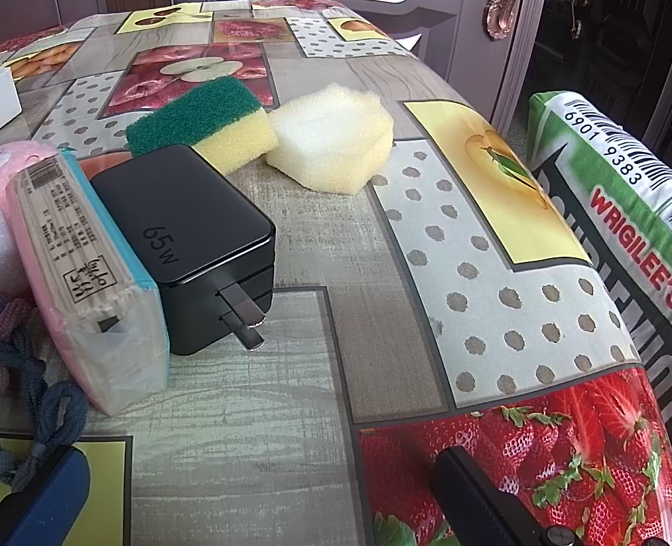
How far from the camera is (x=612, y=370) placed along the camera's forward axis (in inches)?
5.36

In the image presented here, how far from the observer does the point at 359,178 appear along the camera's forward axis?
0.639ft

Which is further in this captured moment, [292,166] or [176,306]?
[292,166]

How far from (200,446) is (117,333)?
4.5 cm

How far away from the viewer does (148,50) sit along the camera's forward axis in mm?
332

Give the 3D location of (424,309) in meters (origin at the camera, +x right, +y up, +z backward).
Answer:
(0.034, -0.013, -0.153)

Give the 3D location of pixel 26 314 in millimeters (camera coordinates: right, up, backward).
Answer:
(-91, -10, -96)

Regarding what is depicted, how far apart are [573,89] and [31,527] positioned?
2279 mm

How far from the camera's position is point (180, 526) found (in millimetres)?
88

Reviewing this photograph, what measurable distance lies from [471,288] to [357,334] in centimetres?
5.5

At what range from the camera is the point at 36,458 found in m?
0.08

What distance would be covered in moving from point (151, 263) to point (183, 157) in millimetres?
53

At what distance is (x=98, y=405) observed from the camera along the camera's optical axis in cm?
9.7

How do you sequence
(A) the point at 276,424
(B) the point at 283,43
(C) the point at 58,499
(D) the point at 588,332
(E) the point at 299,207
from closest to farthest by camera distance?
(C) the point at 58,499 → (A) the point at 276,424 → (D) the point at 588,332 → (E) the point at 299,207 → (B) the point at 283,43

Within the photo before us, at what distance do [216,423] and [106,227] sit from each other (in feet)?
0.21

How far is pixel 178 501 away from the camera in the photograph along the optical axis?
9.3cm

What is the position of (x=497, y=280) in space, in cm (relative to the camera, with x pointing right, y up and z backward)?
(6.9, -0.2, -16.5)

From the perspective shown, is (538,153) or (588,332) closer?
(588,332)

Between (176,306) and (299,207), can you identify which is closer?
(176,306)

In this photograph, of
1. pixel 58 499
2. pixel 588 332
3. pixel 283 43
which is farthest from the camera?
pixel 283 43

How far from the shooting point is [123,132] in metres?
0.21

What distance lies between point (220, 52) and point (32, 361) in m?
0.33

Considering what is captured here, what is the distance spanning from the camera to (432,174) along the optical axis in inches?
8.43
